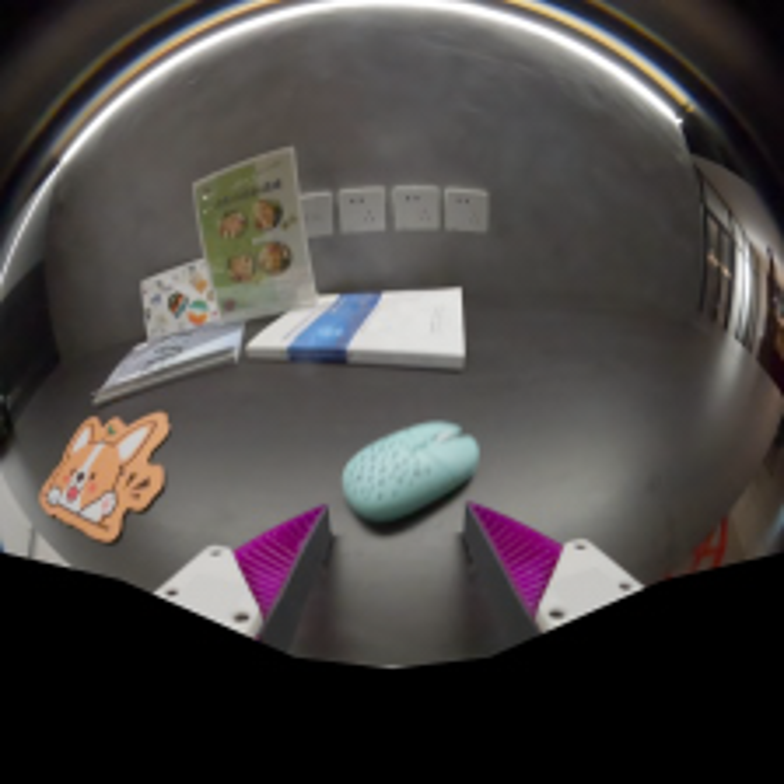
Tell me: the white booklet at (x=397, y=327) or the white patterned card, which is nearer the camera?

the white booklet

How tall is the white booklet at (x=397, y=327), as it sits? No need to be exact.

3 centimetres

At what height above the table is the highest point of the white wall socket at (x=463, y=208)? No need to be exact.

23 centimetres

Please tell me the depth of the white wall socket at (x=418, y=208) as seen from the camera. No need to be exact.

51 centimetres

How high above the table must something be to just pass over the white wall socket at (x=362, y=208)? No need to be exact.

23 centimetres

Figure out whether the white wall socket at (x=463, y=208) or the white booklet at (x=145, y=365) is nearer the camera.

the white booklet

